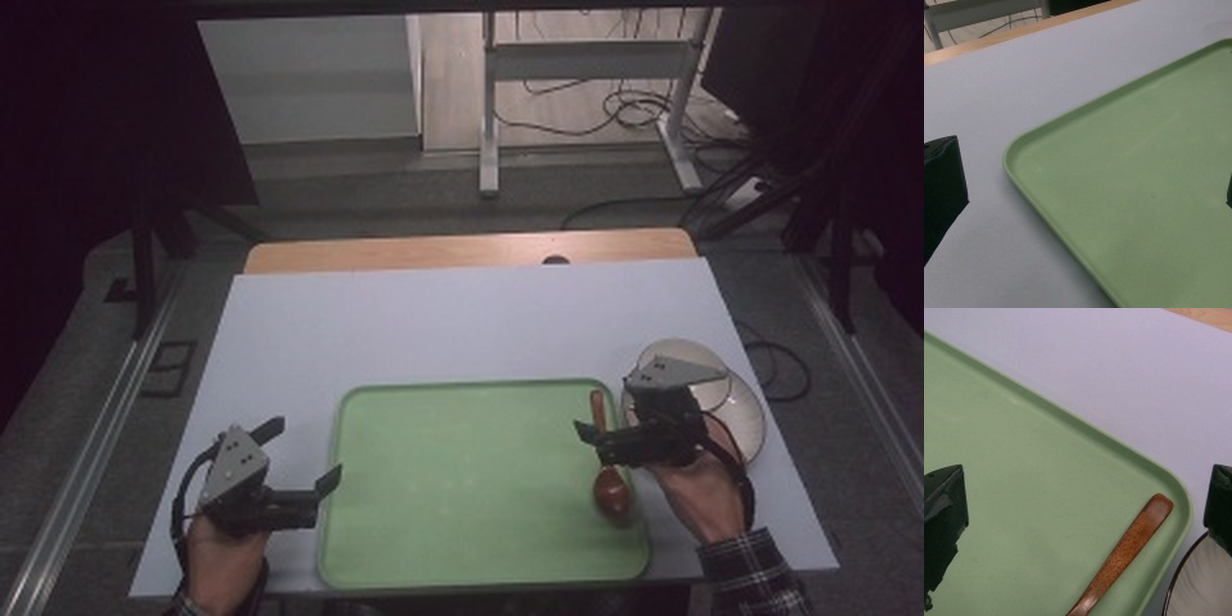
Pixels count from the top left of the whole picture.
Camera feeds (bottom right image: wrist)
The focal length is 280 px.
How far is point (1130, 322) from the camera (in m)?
0.338
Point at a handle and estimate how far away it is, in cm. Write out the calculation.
Location: (1123, 555)
Edges: (1111, 552), (1128, 565)
Size in pixels = √((1128 − 1111)² + (565 − 552)²) = 21 px
Real size ≈ 1.3 cm
Depth = focal length × real size / size in pixels = 280 × 1.3 / 21 = 17.3 cm
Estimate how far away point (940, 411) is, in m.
0.253
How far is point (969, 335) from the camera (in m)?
0.327
